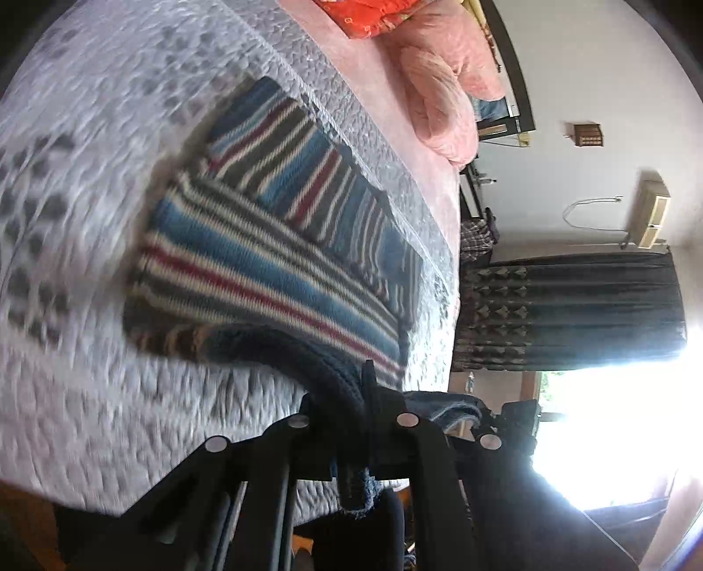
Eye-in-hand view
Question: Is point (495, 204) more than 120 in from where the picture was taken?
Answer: No

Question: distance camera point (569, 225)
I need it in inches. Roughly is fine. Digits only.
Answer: 75

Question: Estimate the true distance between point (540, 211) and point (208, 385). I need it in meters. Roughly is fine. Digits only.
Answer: 2.72

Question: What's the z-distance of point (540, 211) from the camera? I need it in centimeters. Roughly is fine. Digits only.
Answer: 195

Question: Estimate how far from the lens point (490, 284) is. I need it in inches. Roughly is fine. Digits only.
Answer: 97

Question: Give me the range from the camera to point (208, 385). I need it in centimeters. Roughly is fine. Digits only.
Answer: 23

